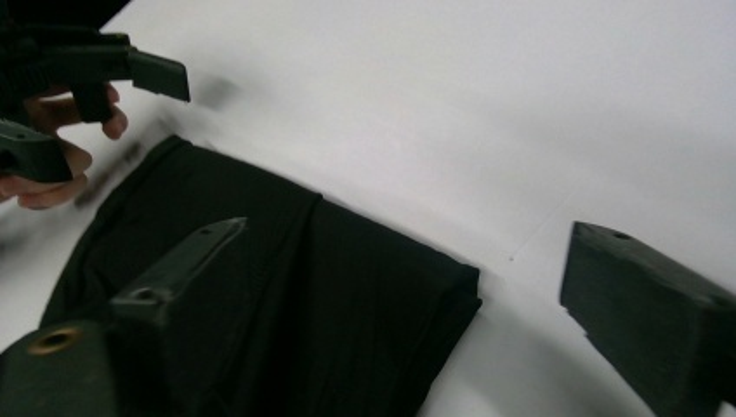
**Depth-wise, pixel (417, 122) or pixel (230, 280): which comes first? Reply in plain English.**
That would be pixel (230, 280).

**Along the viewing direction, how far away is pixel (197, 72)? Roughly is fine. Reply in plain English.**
It's 12in away.

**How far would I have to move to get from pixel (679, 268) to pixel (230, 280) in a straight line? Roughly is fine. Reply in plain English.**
I'd say 3in.

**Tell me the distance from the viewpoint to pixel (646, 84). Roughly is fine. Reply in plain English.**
About 6in from the camera.

